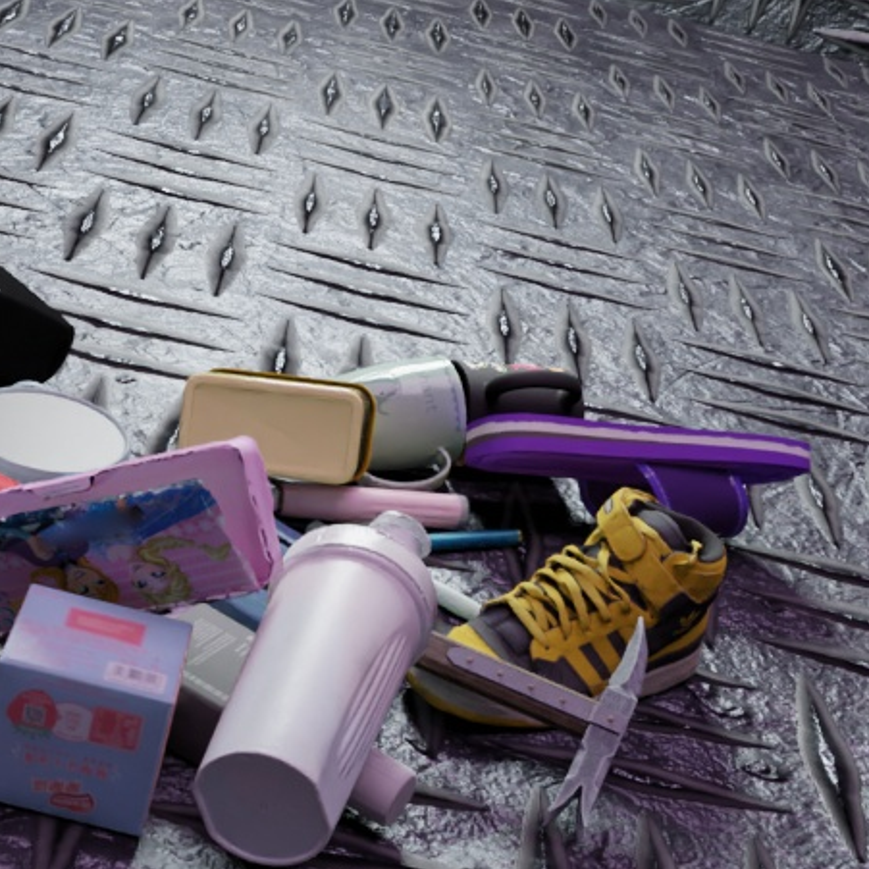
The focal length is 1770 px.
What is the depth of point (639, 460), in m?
1.277
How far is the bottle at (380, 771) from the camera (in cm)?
100.8
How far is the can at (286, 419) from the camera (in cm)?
124.0
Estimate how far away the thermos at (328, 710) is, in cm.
93.5
